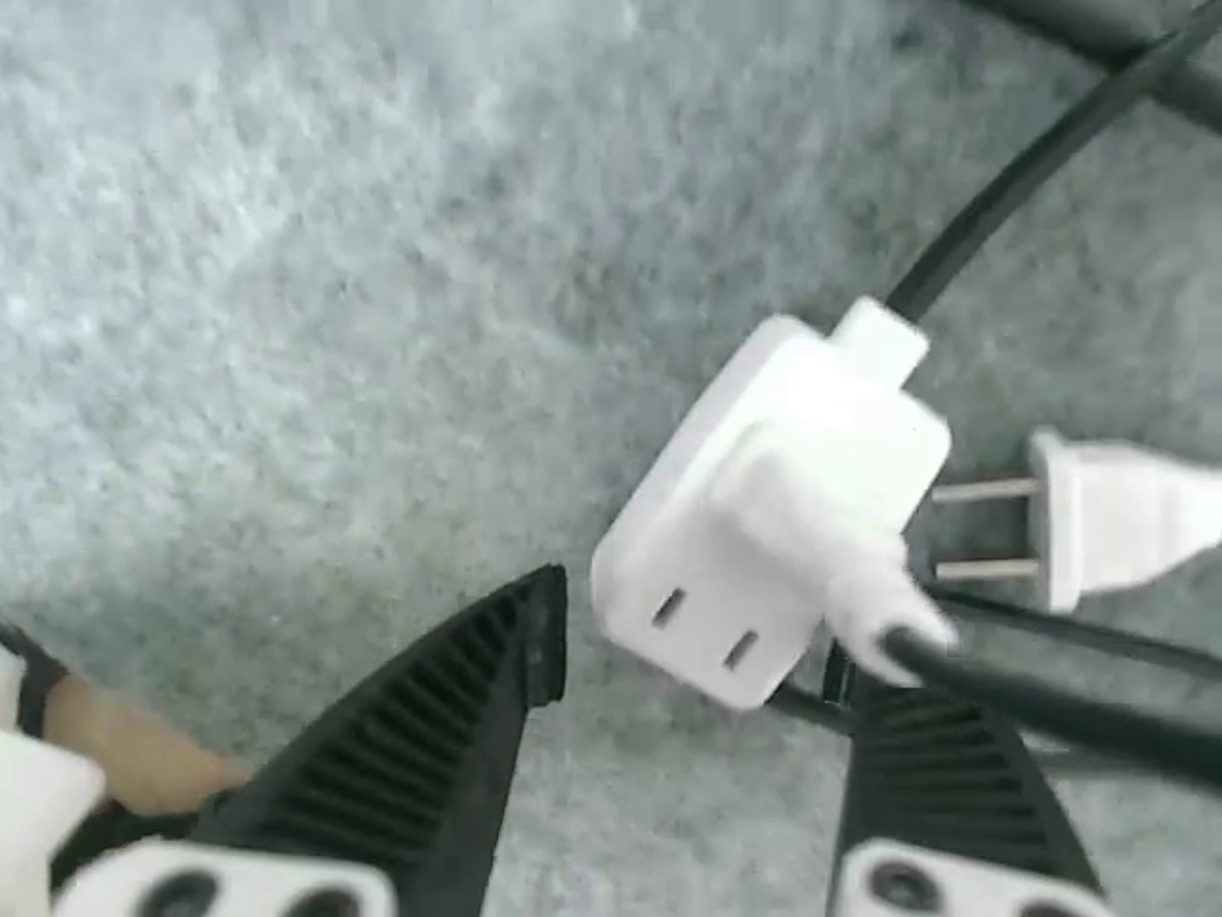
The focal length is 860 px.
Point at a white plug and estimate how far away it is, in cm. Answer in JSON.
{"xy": [1121, 511], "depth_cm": 11.9}
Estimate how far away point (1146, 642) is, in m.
0.139
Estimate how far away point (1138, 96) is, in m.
0.110
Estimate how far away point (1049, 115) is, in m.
0.111
